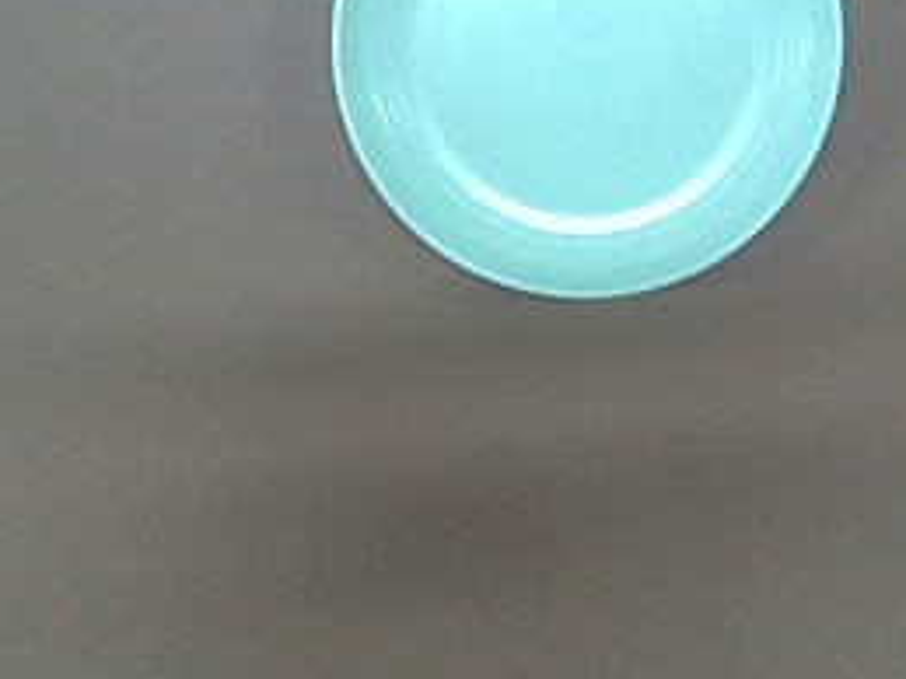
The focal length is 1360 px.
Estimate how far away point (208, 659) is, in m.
0.588
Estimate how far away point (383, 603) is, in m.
0.584
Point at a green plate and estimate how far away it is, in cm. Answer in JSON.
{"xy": [589, 12], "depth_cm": 54.2}
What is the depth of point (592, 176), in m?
0.551
